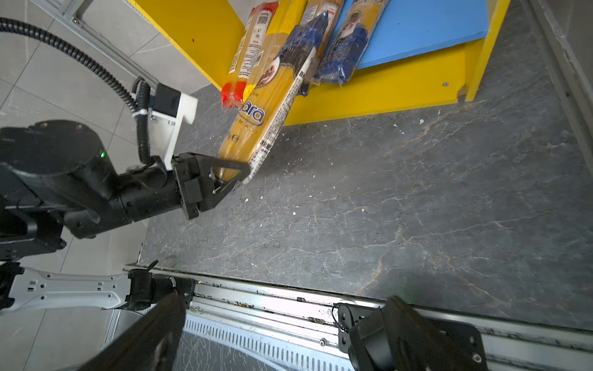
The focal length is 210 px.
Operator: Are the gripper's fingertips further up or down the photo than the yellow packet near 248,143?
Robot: Down.
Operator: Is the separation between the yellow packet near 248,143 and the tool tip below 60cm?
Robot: Yes.
